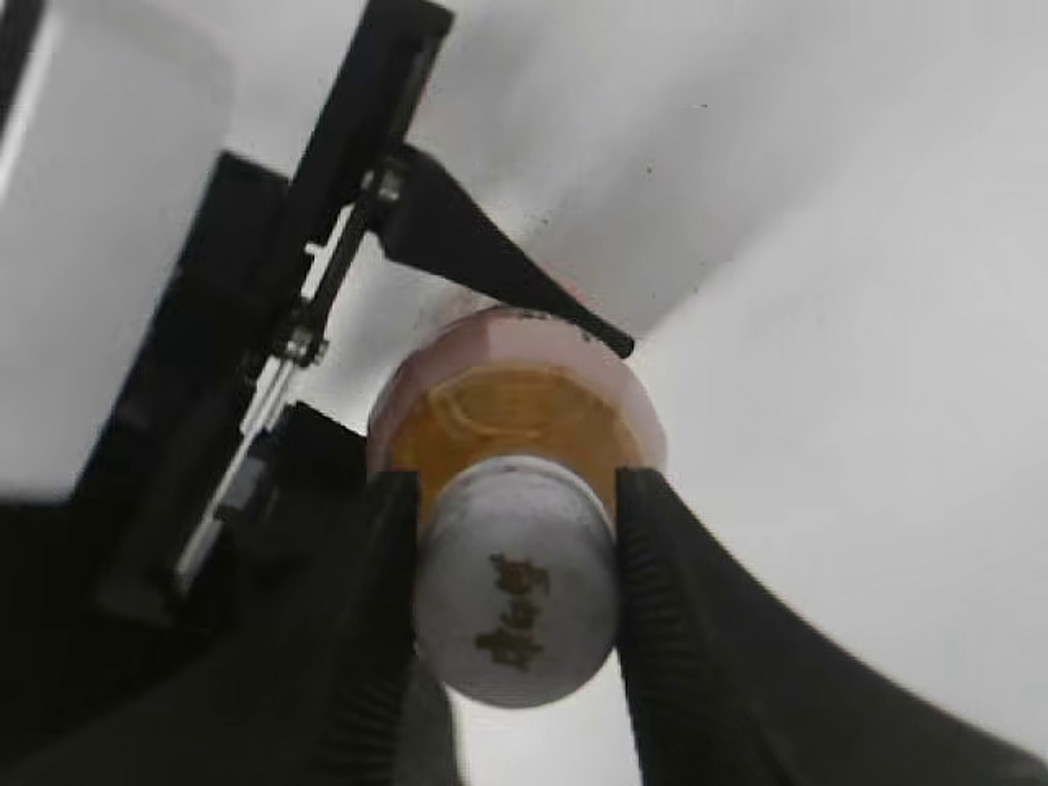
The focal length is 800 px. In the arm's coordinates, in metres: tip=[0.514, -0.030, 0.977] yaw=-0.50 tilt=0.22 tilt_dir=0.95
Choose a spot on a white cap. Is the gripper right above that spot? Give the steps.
White cap: at (516, 583)
Going straight down, the gripper lands at: (520, 531)
Offset right in the picture ≈ -0.001 m
Offset up in the picture ≈ 0.000 m
Picture right, in the arm's axes = (cos(yaw), sin(yaw)) = (cos(-0.50), sin(-0.50)) = (0.878, -0.479)
Picture up, in the arm's axes = (-sin(yaw), cos(yaw)) = (0.479, 0.878)
Move = offset right * picture right + offset up * picture up = -0.001 * (0.878, -0.479) + 0.000 * (0.479, 0.878) = (-0.001, 0.000) m
New position = tip + move = (0.514, -0.030) + (-0.001, 0.000) = (0.513, -0.030) m
Distance to move = sqrt((-0.001)^2 + 0.000^2) = 0.001 m
Lined up (within 0.02 m)? 0.001 < 0.02, so yes
